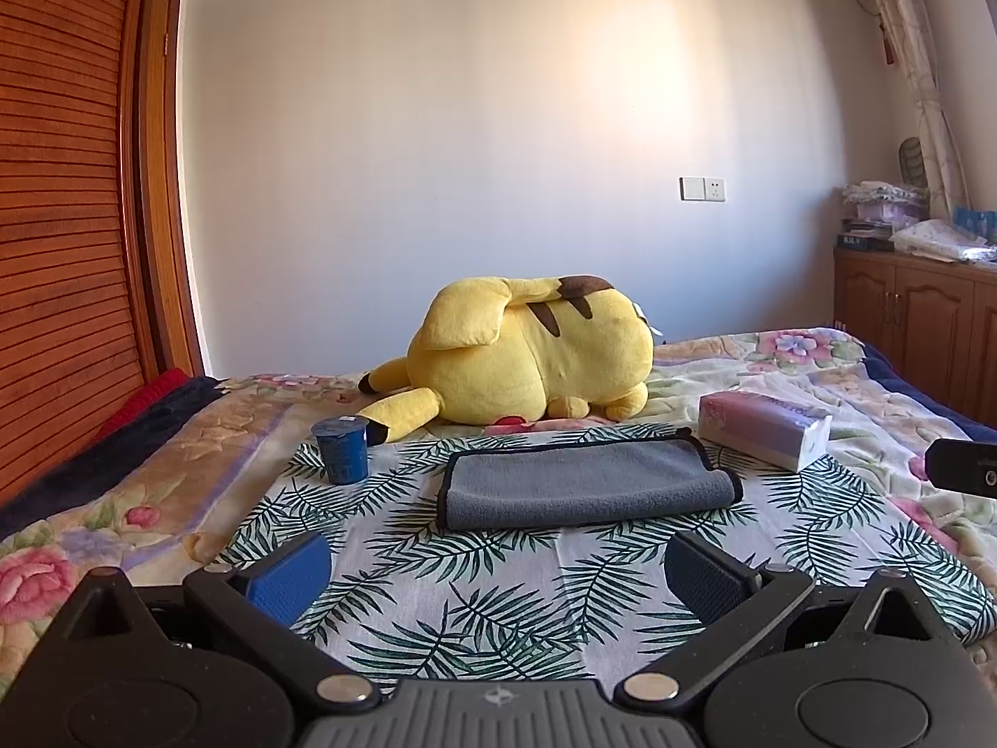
Prompt: When adding a border on one side to centre the blue cup, which side is left without a border, right or left?
Response: right

Prompt: If the blue cup and the tissue pack traded places in a tray, with the blue cup moving to where the tissue pack is, which way in the image would the blue cup move, left or right?
Response: right

Prompt: If you push the tissue pack toward the centre of the photo, on which side of it are you, left or right?
Response: right

